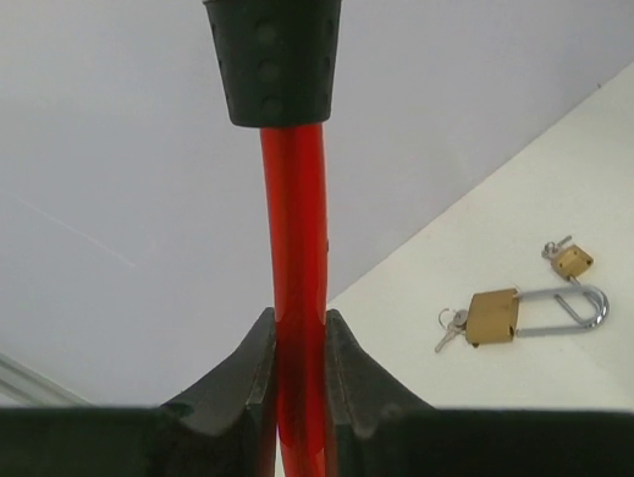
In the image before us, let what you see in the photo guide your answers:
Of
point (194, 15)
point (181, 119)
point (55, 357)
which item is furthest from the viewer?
point (55, 357)

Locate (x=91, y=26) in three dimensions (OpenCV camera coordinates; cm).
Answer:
(-22.3, -20.9, 47.1)

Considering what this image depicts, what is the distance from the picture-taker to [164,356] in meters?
0.669

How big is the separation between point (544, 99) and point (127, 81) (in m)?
0.497

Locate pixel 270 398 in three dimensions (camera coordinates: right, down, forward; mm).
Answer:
(-9, 31, 92)

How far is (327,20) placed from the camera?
81mm

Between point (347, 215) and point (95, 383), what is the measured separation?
430 millimetres

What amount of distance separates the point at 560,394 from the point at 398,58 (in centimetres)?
38.5

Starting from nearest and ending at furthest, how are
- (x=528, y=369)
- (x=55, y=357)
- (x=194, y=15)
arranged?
(x=528, y=369) < (x=194, y=15) < (x=55, y=357)

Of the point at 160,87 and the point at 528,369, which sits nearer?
the point at 528,369

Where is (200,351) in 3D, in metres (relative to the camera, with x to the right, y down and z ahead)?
(-0.168, 0.163, 0.678)

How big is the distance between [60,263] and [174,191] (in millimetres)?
169

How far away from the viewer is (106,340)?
638mm

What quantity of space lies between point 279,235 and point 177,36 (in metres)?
0.464

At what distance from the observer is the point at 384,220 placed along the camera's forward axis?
64.0 centimetres

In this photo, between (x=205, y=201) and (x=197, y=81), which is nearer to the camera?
(x=197, y=81)

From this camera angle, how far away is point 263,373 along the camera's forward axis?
0.093 meters

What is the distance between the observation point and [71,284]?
589 mm

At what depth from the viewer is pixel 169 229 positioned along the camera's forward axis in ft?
1.915

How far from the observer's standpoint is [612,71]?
0.608 metres

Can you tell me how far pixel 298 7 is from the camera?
0.077 meters

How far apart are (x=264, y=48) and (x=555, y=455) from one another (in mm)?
71
